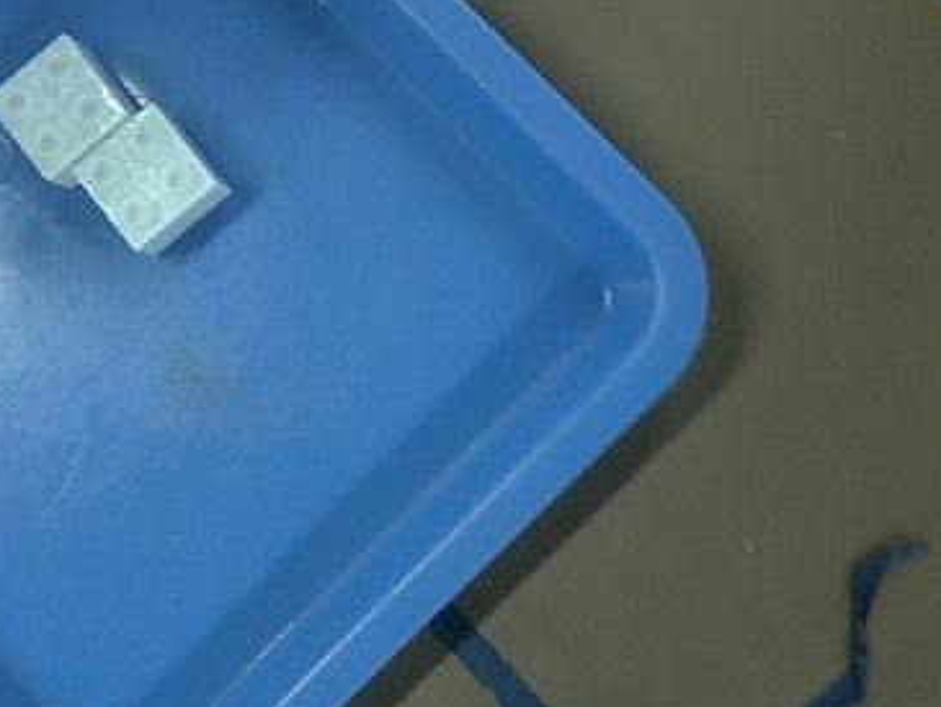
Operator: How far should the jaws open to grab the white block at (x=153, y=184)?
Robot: Approx. 3.3cm.
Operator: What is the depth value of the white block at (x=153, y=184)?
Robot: Approx. 35.0cm.
